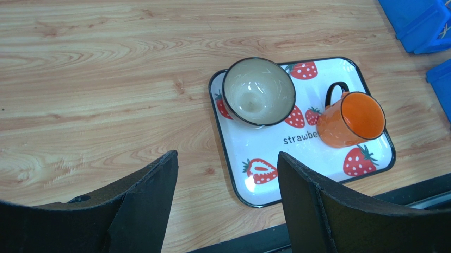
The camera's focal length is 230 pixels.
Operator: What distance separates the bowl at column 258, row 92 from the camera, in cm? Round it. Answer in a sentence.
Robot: Looking through the camera, the bowl at column 258, row 92 is about 45 cm away.
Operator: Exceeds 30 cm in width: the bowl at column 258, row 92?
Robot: No.
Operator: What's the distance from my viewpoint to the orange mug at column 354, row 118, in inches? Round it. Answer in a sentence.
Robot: The z-distance from the camera to the orange mug at column 354, row 118 is 18 in.
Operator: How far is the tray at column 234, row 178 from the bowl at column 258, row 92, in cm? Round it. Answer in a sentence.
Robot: The direct distance between the tray at column 234, row 178 and the bowl at column 258, row 92 works out to 17 cm.
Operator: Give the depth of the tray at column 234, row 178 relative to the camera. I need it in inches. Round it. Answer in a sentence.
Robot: The distance between the lens and the tray at column 234, row 178 is 15 in.
